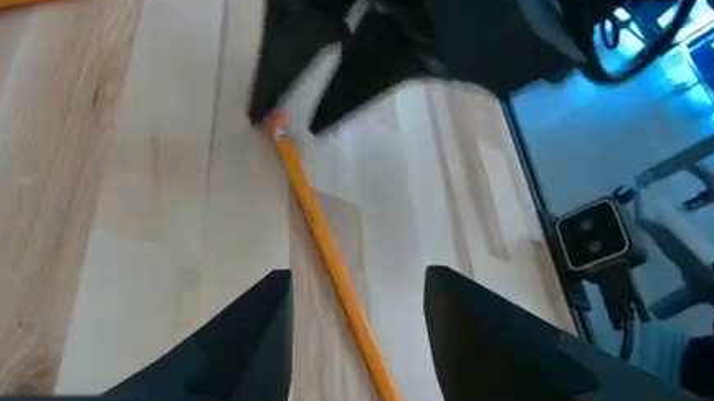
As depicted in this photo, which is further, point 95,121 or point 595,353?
point 95,121

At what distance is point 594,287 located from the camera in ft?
1.316

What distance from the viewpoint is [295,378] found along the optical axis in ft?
0.703

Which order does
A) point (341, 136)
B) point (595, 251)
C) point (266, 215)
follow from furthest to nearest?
point (595, 251), point (341, 136), point (266, 215)

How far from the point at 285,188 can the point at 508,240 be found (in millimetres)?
188

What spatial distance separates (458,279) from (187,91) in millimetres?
197

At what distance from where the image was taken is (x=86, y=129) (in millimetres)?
207

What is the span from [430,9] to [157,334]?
0.520 feet

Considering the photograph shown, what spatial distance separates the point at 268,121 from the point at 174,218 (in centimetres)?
8.8

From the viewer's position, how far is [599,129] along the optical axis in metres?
2.800

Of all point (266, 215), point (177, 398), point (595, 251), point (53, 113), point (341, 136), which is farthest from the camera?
point (595, 251)

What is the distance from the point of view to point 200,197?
0.228m

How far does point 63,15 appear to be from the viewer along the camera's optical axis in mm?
227

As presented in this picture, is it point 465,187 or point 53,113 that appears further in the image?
point 465,187

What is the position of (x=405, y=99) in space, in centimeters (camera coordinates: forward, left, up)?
(39.1, -3.4, 7.3)

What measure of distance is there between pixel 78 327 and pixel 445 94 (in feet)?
1.111

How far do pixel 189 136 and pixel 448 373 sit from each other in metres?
0.184

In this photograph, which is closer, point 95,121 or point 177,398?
point 177,398

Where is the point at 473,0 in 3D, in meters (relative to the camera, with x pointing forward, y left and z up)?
(0.194, -0.041, 0.071)

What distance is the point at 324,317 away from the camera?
0.240 m

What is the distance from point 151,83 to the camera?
0.794 ft

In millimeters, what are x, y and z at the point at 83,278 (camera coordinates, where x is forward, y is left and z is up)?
(177, 95, -27)

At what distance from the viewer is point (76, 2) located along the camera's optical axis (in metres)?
0.236
